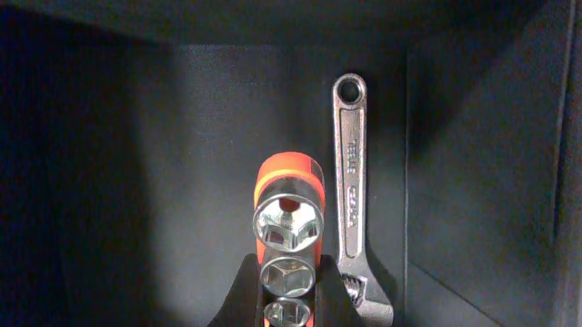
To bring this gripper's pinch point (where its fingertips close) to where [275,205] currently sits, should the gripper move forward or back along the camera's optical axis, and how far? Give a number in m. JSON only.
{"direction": "back", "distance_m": 0.019}

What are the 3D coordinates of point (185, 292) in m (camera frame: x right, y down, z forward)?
(-0.054, 0.068, 0.153)

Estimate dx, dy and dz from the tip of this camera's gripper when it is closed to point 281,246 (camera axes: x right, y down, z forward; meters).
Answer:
(-0.002, -0.013, -0.020)

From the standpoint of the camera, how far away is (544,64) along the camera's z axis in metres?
0.09

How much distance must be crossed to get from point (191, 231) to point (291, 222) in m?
0.09

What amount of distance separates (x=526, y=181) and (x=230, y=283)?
0.452 feet

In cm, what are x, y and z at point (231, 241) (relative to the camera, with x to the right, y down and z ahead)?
(-3.0, 4.1, 15.4)

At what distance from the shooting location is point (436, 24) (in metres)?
0.12

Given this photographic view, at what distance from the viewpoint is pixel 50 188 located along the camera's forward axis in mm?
136

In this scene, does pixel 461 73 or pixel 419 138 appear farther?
pixel 419 138

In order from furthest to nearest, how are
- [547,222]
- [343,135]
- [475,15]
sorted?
1. [343,135]
2. [475,15]
3. [547,222]

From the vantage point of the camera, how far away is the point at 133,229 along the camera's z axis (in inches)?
5.70

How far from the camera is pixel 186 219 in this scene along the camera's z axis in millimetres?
149

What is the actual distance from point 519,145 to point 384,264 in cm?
10.0

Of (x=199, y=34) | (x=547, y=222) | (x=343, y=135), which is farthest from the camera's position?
(x=343, y=135)

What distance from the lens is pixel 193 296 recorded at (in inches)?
6.05

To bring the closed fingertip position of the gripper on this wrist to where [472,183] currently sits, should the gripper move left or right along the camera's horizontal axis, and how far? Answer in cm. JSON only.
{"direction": "right", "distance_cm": 7.3}

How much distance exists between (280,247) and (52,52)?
0.14 meters

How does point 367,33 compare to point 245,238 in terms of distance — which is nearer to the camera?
point 367,33

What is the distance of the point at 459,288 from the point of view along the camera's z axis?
12.4cm

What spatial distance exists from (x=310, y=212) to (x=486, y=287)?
0.279 ft

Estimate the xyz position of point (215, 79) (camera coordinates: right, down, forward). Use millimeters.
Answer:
(-36, -41, 145)

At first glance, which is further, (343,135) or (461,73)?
(343,135)

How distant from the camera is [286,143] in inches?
6.06

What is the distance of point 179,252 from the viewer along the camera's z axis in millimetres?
150

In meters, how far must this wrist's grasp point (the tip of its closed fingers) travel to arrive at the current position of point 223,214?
0.07
